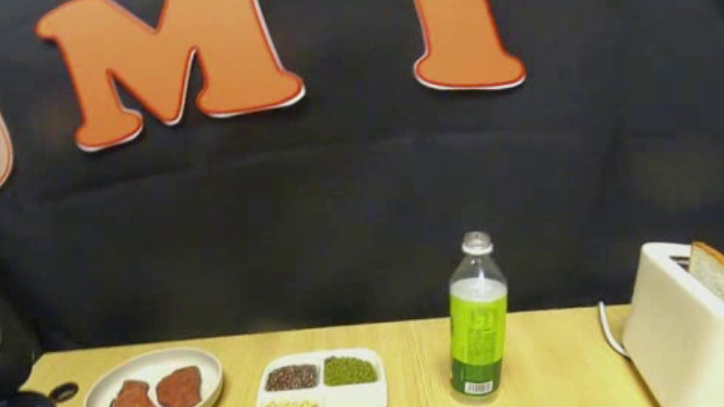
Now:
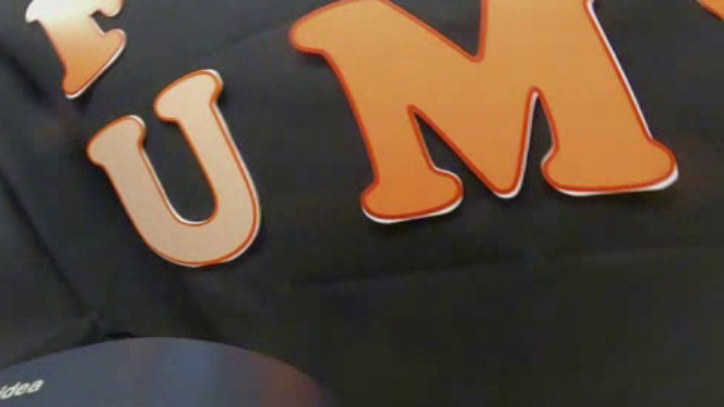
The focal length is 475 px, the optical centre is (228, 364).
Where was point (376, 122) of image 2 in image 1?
[85, 82]
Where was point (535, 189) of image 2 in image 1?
[194, 116]
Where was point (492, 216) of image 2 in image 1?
[169, 137]
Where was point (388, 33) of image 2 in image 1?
[99, 20]
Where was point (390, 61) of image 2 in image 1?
[97, 40]
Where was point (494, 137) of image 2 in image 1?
[163, 84]
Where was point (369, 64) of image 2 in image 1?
[83, 43]
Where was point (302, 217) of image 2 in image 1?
[41, 152]
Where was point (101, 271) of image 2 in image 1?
out of view
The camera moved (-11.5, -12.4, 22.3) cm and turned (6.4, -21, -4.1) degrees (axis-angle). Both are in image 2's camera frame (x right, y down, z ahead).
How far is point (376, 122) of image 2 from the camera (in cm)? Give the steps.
Same point in image 1: (85, 82)
Lens distortion: too large to triangulate
Depth ~ 43.5 cm
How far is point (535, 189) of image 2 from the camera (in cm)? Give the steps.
Same point in image 1: (194, 116)
Lens distortion: too large to triangulate
Depth ~ 38.6 cm
